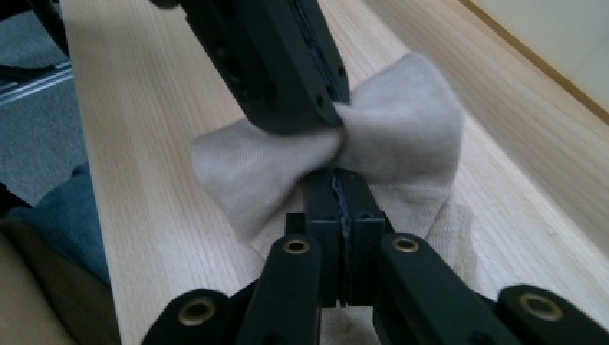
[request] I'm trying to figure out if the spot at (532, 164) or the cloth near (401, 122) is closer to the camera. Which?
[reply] The cloth near (401, 122)
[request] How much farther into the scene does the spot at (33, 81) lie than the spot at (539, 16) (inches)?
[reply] Approx. 37.4 in
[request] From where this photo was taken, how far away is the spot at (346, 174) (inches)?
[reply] Approx. 3.3 in
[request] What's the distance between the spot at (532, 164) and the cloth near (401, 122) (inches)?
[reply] Approx. 3.5 in
